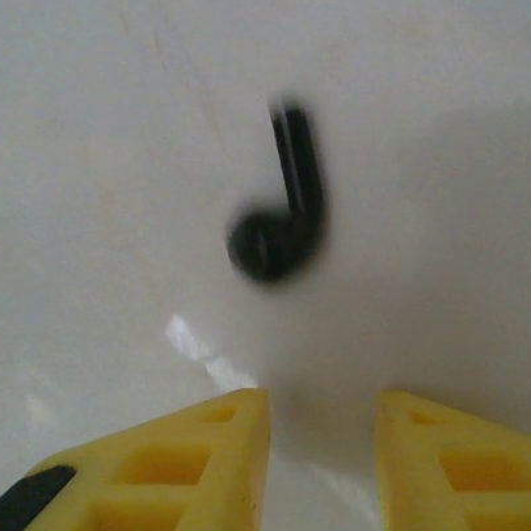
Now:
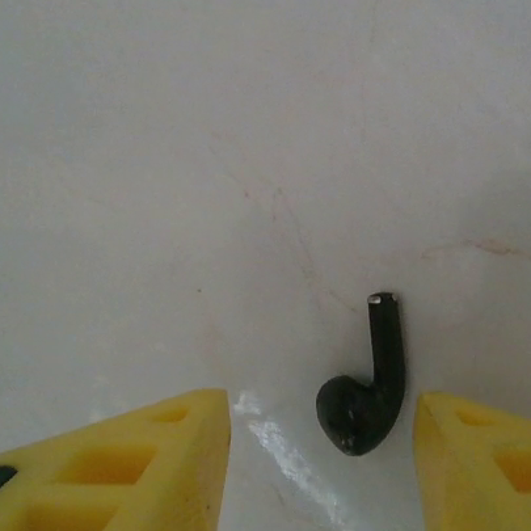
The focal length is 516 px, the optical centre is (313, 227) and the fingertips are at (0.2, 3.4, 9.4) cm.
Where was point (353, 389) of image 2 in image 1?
[267, 224]
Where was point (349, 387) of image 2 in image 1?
[262, 223]
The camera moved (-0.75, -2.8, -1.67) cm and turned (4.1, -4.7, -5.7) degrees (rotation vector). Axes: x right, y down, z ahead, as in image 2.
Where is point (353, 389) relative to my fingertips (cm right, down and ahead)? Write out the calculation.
Match in image 1: (267, 224)
Lens distortion: small
Corrected for the turn = (267, 224) rotated by (-4.1, 4.7, 5.7) degrees = (308, 258)
Disparity in y = 258 − 389 = -131 px
Pixels from centre = 258 − 227 = 31 px
Depth = (focal length × move down − pixels from centre × move ahead) / disparity = (516 × (-2.8) − 31 × (-1.67)) / (-131) = (-1444.8 − (-51.77)) / (-131) = -1393.03 / (-131) = 10.6 cm
Right of the camera = (x − centre x) × depth / focal length = (353 − 313) × 10.6 / 516 = 0.8 cm
Down from the camera = (y − centre y) × depth / focal length = (389 − 227) × 10.6 / 516 = 3.3 cm
From the fingertips = (right, down, depth) − fingertips = (0.8, 3.3, 10.6) − (0.2, 3.4, 9.4) = (0.6, -0.1, 1.2) cm
If I closed now, would that point be between the fingertips? maybe
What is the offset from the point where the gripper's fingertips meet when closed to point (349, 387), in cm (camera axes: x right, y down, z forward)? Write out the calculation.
Match in image 1: (262, 223)
Lens distortion: small
Corrected for the turn = (262, 223) rotated by (-4.1, 4.7, 5.7) degrees = (303, 257)
Disparity in y = 257 − 387 = -130 px
Pixels from centre = 257 − 227 = 30 px
Depth = (focal length × move down − pixels from centre × move ahead) / disparity = (516 × (-2.8) − 30 × (-1.67)) / (-130) = (-1444.8 − (-50.1)) / (-130) = -1394.7 / (-130) = 10.7 cm
Right of the camera = (x − centre x) × depth / focal length = (349 − 313) × 10.7 / 516 = 0.7 cm
Down from the camera = (y − centre y) × depth / focal length = (387 − 227) × 10.7 / 516 = 3.3 cm
From the fingertips = (right, down, depth) − fingertips = (0.7, 3.3, 10.7) − (0.2, 3.4, 9.4) = (0.5, -0.1, 1.3) cm
If I closed now, would that point be between the fingertips? maybe
